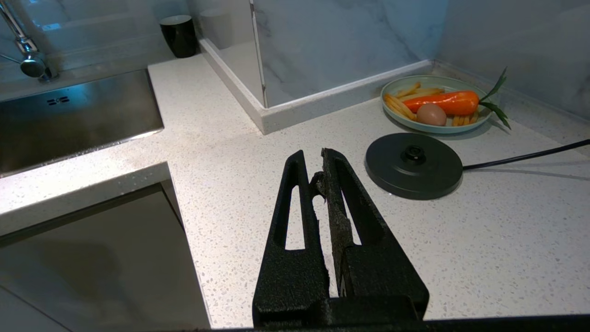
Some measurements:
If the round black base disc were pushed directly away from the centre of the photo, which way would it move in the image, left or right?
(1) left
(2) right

2

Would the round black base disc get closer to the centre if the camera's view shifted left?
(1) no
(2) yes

1

